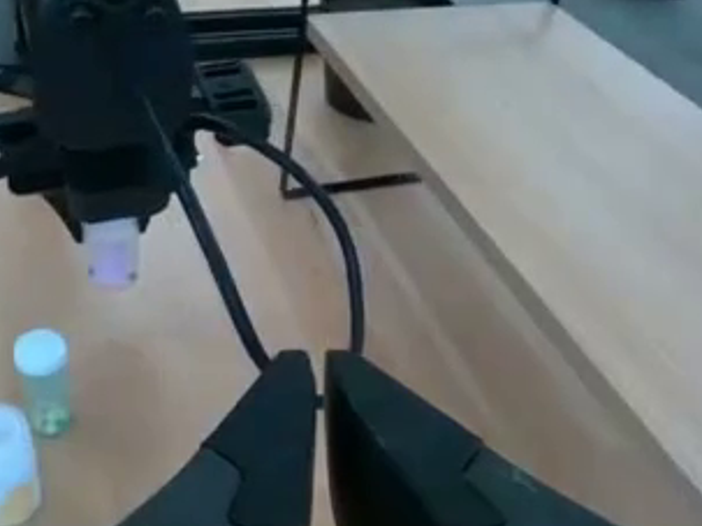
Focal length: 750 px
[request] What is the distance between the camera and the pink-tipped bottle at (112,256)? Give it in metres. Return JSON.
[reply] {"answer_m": 0.434}
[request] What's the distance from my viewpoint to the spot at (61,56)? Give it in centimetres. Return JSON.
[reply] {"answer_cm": 25.0}
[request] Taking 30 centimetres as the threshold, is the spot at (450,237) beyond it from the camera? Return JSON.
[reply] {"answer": true}
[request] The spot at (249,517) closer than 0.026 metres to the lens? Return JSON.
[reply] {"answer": false}
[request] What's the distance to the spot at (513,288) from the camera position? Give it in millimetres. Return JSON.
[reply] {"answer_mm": 343}
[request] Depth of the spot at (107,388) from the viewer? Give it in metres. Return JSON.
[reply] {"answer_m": 0.430}
